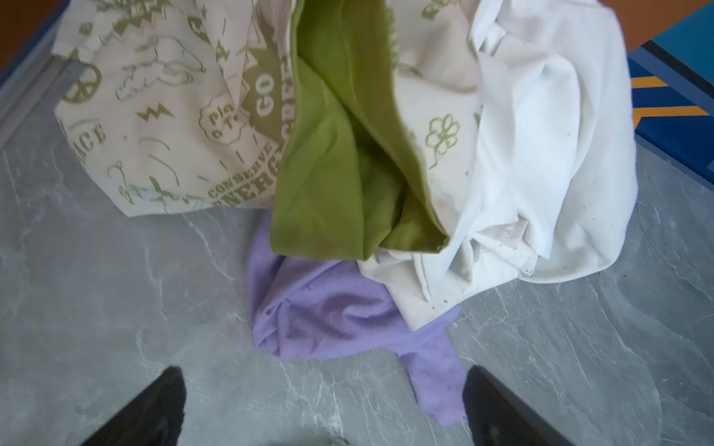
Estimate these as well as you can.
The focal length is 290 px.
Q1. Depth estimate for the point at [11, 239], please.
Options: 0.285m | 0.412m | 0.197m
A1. 0.197m

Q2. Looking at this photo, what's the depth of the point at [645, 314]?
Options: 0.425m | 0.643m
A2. 0.425m

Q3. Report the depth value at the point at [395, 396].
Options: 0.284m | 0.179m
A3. 0.284m

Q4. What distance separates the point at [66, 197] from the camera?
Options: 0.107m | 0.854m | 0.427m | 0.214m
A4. 0.214m

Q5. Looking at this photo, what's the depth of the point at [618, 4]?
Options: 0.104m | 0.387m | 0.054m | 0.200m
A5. 0.387m

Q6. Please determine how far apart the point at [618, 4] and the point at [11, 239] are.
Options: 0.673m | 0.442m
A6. 0.673m

